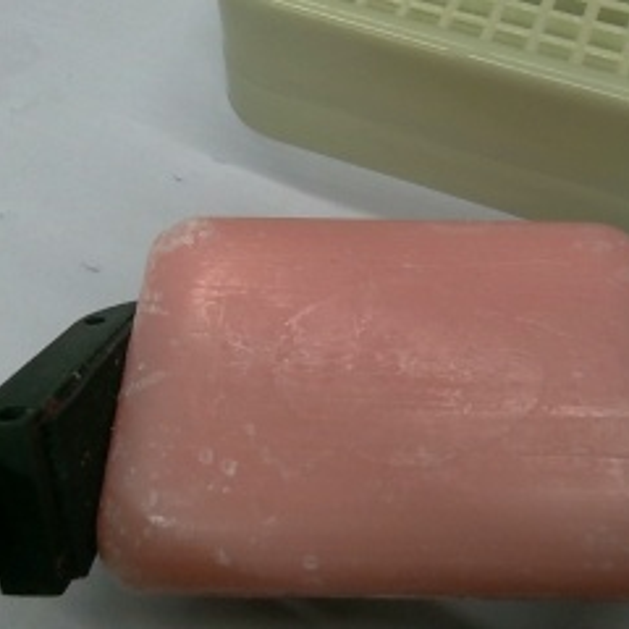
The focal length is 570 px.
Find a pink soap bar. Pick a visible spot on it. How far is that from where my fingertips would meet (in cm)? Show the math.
Where the fingertips would meet: at (384, 347), depth ≈ 11.2 cm
Pink soap bar: at (407, 431), depth ≈ 6.6 cm
Ahead = object depth - fingertip depth = 6.6 - 11.2 = -4.6 cm
Right of the fingertips ≈ -0.1 cm
Down from the fingertips ≈ 0.7 cm
Total distance = √(ahead² + right² + down²) = √((-4.6)² + (-0.1)² + 0.7²) = 4.7 cm
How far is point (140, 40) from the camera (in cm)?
14.6
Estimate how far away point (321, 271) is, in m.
0.077
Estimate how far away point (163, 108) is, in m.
0.135
